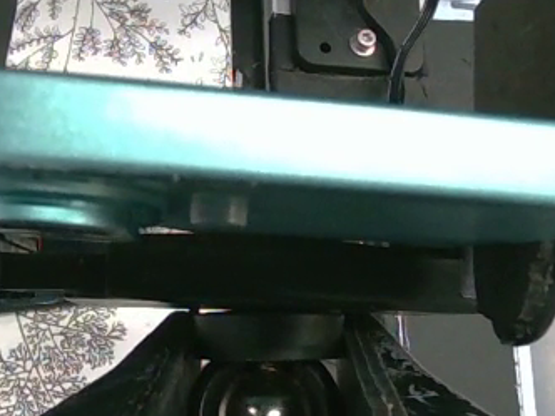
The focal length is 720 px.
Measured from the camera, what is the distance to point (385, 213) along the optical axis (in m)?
0.07

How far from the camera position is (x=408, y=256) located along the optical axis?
11.0 cm

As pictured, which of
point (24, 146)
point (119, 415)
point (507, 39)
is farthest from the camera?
point (507, 39)

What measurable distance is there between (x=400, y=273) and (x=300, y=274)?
0.051 feet

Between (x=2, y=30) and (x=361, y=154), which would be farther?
(x=2, y=30)

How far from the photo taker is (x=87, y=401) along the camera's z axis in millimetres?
93

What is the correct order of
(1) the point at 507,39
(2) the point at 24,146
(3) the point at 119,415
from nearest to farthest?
(2) the point at 24,146
(3) the point at 119,415
(1) the point at 507,39

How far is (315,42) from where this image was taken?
37.6 cm

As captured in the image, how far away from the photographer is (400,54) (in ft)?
1.25

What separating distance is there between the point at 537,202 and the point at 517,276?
0.04m

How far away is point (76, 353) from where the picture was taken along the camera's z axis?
1.040 ft

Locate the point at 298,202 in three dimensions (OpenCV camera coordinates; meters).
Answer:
(0.002, 0.000, 0.063)

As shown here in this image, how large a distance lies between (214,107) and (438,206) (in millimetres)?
21

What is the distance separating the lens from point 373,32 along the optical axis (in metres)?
0.39

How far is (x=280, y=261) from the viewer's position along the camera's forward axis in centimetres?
11.1

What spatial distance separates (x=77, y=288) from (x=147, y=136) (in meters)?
0.06

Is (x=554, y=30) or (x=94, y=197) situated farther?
(x=554, y=30)

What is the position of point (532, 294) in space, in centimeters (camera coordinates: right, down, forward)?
(3.3, 1.1, 9.2)

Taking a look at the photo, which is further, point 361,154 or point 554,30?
point 554,30

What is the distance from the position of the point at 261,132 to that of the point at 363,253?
60mm

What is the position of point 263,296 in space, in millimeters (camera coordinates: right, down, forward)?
(-2, 14, 111)

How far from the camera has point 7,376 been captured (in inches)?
12.13

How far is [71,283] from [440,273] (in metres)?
0.06
